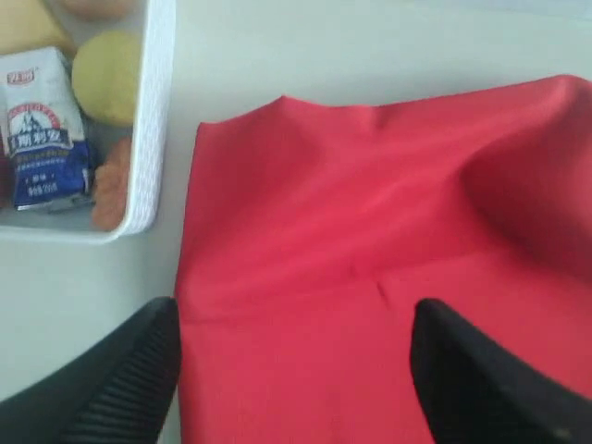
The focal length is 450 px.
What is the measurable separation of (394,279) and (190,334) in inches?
5.65

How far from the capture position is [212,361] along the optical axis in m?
0.30

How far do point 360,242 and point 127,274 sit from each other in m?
0.17

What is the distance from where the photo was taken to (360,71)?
35.0 cm

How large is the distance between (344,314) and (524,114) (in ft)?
0.56

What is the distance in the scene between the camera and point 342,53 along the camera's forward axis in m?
0.35

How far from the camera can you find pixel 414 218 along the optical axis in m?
0.33

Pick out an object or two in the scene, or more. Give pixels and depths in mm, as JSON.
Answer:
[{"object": "milk carton", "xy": [43, 129], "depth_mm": 282}, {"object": "red cloth", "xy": [388, 258], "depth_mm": 321}]

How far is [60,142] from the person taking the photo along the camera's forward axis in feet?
0.93

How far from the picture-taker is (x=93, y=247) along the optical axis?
0.32 metres

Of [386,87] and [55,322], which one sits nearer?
[55,322]

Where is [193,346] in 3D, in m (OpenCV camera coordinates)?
(-0.066, 0.093, 0.300)

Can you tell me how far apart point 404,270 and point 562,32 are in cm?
23.1

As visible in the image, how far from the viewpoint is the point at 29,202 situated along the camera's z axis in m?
0.28

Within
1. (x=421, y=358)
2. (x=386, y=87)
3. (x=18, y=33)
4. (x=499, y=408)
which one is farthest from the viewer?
(x=386, y=87)

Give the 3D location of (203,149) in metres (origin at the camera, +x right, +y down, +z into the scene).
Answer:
(-0.059, -0.036, 0.296)

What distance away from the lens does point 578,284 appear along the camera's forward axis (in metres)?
0.33

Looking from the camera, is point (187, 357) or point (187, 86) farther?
point (187, 86)
